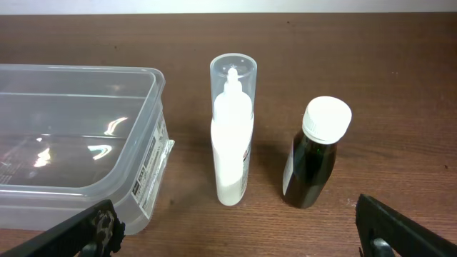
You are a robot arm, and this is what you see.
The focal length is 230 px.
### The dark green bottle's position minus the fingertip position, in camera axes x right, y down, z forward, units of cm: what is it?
(6.8, -4.2, 6.0)

